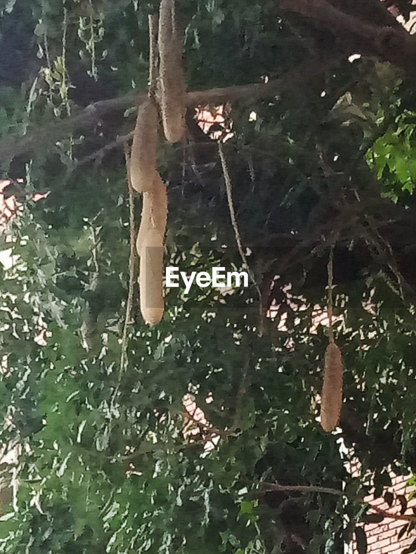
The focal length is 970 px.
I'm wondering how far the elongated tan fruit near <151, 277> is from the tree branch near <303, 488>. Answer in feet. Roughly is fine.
Approximately 4 ft.
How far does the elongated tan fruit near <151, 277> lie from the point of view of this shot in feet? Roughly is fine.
Approximately 14 ft.
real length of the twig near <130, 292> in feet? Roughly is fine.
Approximately 4 ft.
